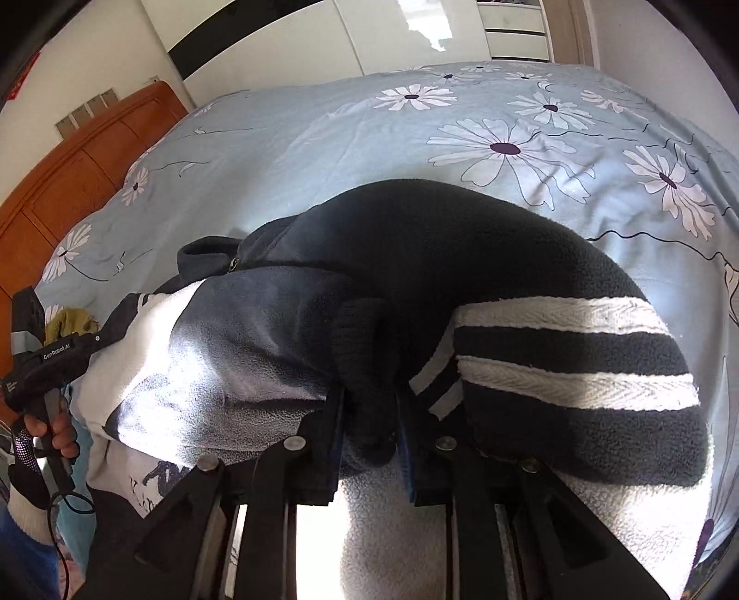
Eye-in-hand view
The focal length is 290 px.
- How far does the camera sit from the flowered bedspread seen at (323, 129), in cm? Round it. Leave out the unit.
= 50
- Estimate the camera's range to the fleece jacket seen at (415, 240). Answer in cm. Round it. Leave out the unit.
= 11
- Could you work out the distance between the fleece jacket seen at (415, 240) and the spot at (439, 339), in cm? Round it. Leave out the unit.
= 4
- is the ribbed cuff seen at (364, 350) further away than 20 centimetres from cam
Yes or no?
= no
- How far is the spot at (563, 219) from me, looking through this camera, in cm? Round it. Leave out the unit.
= 17
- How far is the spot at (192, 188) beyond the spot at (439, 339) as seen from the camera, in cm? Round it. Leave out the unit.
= 50
